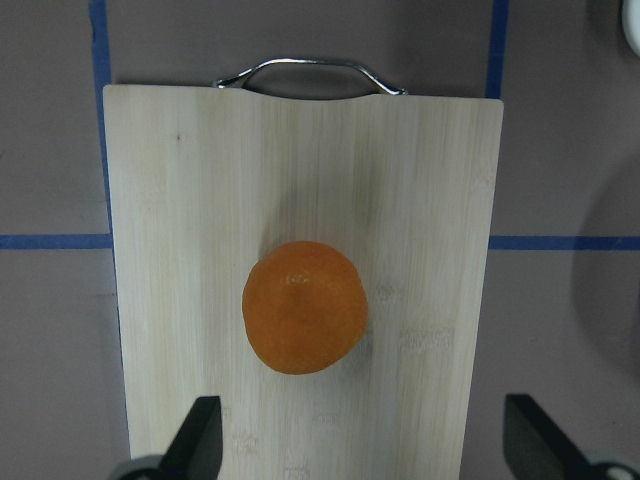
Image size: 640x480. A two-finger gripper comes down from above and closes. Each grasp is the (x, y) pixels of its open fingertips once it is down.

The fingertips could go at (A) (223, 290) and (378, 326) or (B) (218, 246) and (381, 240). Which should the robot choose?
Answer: A

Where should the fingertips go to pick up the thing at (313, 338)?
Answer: [[224, 308], [383, 296]]

